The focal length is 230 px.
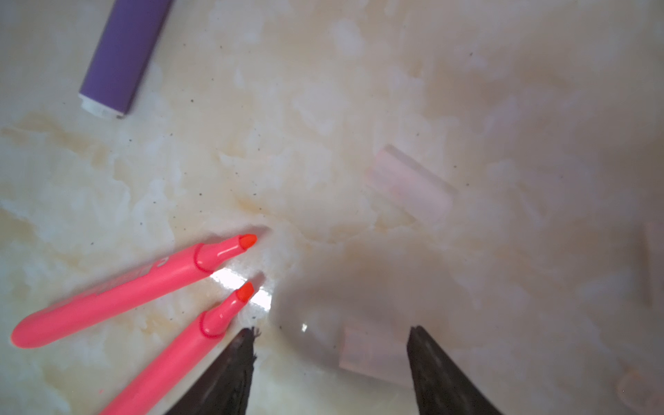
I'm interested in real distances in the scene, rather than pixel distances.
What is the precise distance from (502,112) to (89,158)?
7.79 inches

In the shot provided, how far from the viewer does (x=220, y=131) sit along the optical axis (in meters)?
0.111

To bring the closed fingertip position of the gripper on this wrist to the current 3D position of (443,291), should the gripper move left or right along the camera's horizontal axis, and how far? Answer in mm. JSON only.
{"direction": "right", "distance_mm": 53}

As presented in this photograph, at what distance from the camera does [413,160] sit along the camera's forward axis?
0.347 ft

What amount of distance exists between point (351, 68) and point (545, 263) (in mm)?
120

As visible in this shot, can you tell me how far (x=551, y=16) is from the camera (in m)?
0.101

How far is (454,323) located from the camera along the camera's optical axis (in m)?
0.107

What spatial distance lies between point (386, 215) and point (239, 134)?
78 millimetres

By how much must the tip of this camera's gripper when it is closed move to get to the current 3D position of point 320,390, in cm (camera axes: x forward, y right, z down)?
(1.7, -0.3, 3.1)

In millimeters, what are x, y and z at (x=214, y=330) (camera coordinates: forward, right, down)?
(103, -51, 51)

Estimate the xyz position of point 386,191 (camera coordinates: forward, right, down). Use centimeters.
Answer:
(10.7, 2.6, -0.7)

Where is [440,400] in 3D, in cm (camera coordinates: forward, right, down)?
(6.9, 3.3, 5.4)

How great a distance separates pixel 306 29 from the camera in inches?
4.23

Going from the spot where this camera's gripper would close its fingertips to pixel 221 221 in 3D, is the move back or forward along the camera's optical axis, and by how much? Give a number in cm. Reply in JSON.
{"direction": "forward", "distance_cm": 1.8}

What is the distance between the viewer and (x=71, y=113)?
11.6 cm

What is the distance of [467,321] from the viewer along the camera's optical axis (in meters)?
0.106

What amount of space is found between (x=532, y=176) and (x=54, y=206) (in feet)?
0.757

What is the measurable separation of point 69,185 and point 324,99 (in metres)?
0.134

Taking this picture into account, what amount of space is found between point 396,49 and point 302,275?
107mm

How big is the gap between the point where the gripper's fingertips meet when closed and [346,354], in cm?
2.3

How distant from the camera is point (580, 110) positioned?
0.330ft

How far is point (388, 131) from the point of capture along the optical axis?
0.349ft
